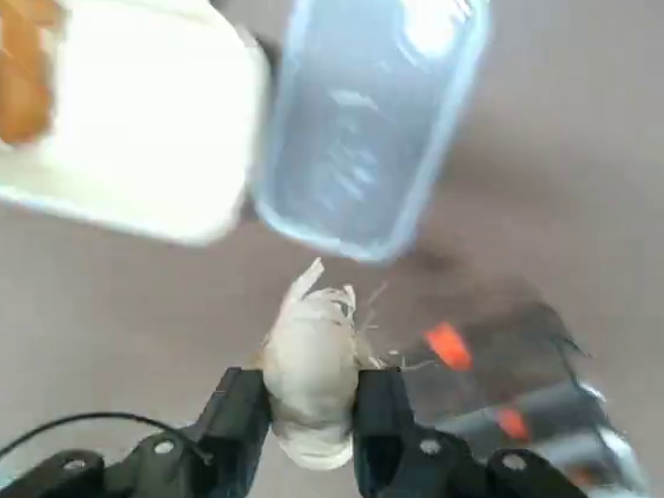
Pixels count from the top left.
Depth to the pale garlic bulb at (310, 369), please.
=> 0.126 m
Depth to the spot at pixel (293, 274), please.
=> 0.355 m
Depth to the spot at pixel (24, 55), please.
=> 0.259 m
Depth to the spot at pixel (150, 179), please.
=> 0.286 m
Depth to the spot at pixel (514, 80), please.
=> 0.273 m
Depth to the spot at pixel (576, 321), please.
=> 0.330 m
